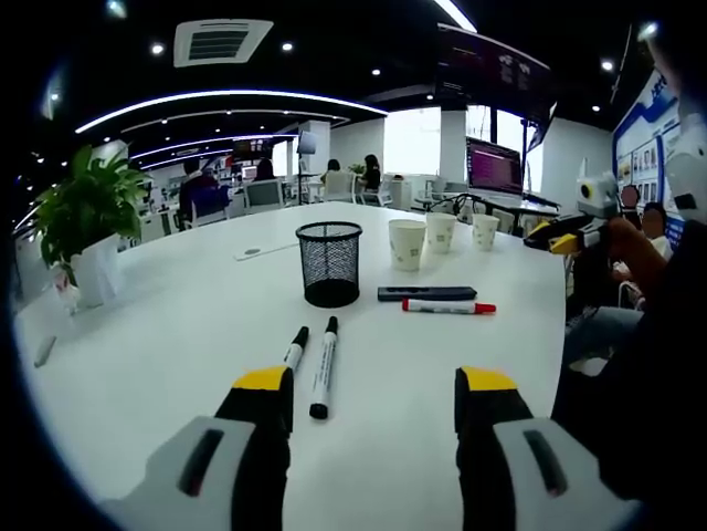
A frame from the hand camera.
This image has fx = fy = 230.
Q: Tell me the distance from the camera to the spot at (542, 193). Reply in plain English.
A: Around 3.24 m.
Q: Tell me the distance from the camera to the spot at (274, 104). Reply in plain English.
A: Around 4.00 m.
Q: Tell me the distance from the camera to the spot at (275, 104). Reply in plain English.
A: Around 4.01 m.
Q: Tell me the distance from the camera to the spot at (238, 92). Reply in plain English.
A: Around 2.55 m.
Q: Tell me the distance from the camera to the spot at (236, 94). Reply in plain English.
A: Around 3.09 m.
Q: Tell me the distance from the camera to the spot at (297, 376). Reply in plain English.
A: Around 0.20 m.
Q: distance between the spot at (238, 92) and the spot at (274, 104)? Reply in plain English.
A: 1.66 m
Q: Tell me the distance between the spot at (275, 104) and the spot at (297, 376). Reply in plain English.
A: Best guess: 5.77 m.
